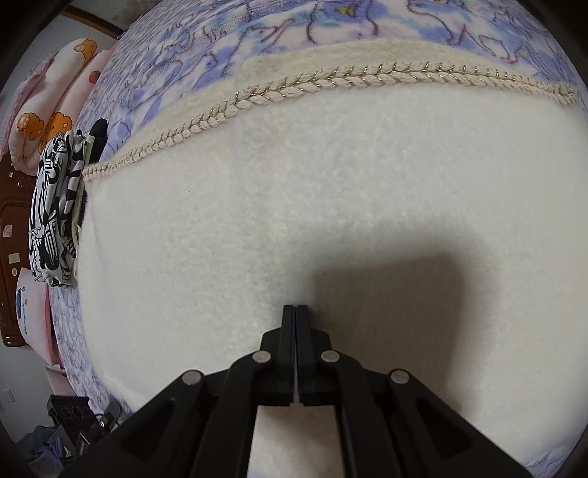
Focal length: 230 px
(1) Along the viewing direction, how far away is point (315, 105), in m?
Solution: 0.113
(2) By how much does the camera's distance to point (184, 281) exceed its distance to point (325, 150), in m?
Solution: 0.036
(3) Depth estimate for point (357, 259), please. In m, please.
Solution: 0.109
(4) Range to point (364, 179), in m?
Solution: 0.107
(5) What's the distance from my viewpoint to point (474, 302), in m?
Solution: 0.085
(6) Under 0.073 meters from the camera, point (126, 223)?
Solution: no
